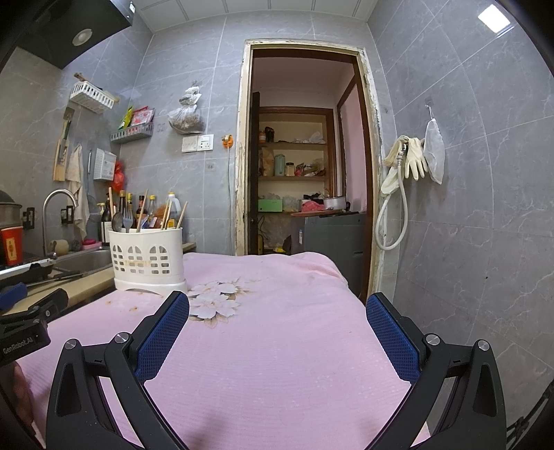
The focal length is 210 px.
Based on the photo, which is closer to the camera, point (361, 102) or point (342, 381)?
point (342, 381)

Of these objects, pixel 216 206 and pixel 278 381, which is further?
pixel 216 206

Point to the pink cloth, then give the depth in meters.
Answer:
[277,346], 0.222 meters

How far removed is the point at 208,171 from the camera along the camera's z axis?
3.175 ft

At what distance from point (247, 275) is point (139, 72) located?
1483 mm

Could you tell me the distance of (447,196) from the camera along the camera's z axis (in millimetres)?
598

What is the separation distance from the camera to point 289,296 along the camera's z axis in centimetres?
37.6

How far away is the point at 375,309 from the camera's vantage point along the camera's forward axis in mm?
96

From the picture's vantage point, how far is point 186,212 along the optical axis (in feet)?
3.227

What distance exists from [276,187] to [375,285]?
5.089 ft

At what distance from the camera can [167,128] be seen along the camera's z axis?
941 mm

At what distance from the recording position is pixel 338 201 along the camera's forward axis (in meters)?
1.648

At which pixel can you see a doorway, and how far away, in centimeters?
(305, 166), 222.8 centimeters

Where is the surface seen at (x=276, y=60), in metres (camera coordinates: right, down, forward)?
(0.014, -1.592, 1.514)

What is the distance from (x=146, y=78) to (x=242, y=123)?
785 mm

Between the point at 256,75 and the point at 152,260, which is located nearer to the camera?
the point at 152,260

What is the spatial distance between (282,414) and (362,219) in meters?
1.400

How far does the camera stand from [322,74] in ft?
5.545

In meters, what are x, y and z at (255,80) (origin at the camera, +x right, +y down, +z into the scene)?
(-0.216, -1.627, 1.874)
